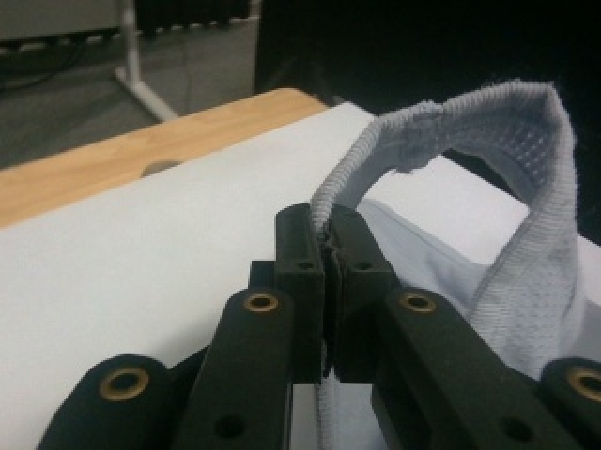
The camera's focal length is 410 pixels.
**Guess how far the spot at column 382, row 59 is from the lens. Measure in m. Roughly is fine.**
1.04 m.

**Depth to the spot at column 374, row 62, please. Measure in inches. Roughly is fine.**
42 in.

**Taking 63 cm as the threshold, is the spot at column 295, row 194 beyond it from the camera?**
No.

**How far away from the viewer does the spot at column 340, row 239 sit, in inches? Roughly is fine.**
4 in.

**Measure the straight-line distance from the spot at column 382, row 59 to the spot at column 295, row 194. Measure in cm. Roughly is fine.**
80 cm.

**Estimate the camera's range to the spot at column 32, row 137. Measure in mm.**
1331 mm.

